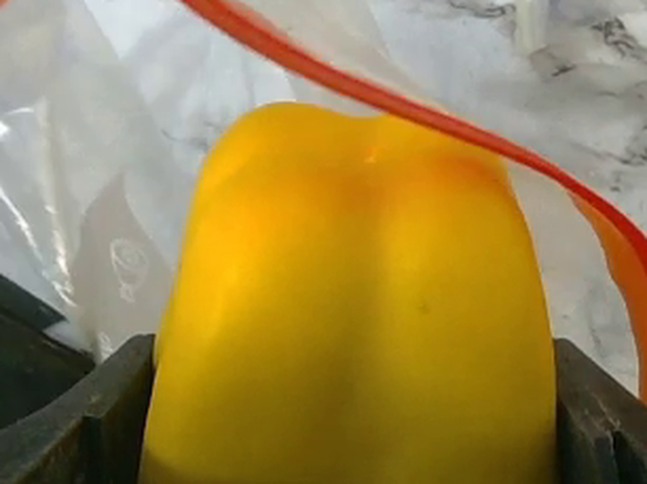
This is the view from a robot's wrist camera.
At what distance from the camera does the surface at (x=254, y=218) appear? A rough figure will do. Say it as you would aloud.
=> one hundred seventeen millimetres
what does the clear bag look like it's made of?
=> thin transparent plastic
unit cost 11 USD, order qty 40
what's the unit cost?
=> 11 USD
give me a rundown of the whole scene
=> A yellow bell pepper fills most of the lower frame, with dark gripper fingers on either side of it. Behind it is a clear plastic bag with an orange-red strip along its edge. The surface underneath is white and grey with a marble-like pattern.
What distance separates the surface at (x=489, y=70) from the camera? A rough figure will do. Say it as you would aloud.
=> two hundred eighty-nine millimetres
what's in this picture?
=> A close-up of a yellow bell pepper between dark gripper fingers, with a clear orange-edged bag on a marble-look surface behind it.
Taking depth into account, what's the distance between the yellow toy pepper near (x=347, y=354) and the surface at (x=294, y=324)? A rough figure will do. Say it as you would aloud.
=> eight millimetres
